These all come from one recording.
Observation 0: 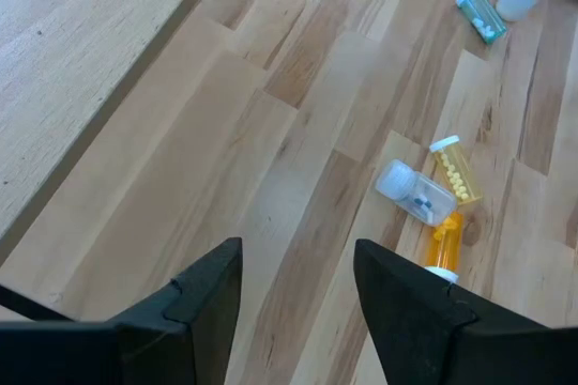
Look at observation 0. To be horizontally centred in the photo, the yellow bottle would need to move left.
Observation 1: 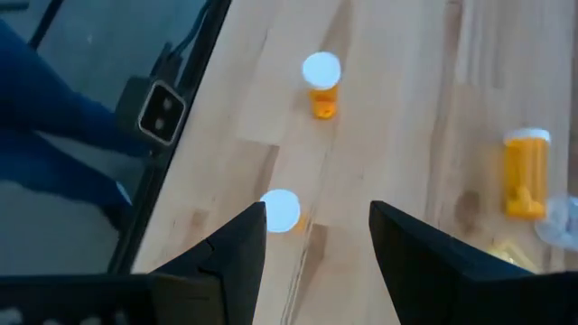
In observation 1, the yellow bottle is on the right.
